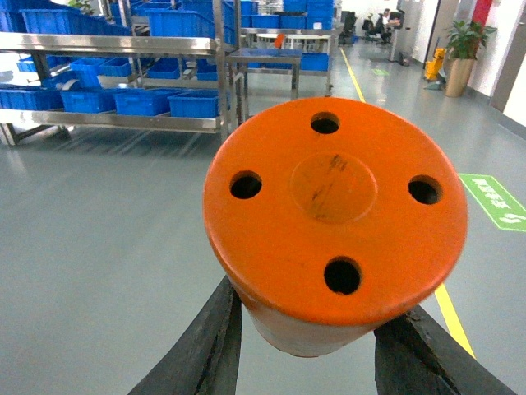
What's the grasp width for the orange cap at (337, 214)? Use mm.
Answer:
About 50 mm.
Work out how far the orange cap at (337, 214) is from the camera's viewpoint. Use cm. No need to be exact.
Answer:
The camera is 7 cm from the orange cap at (337, 214).
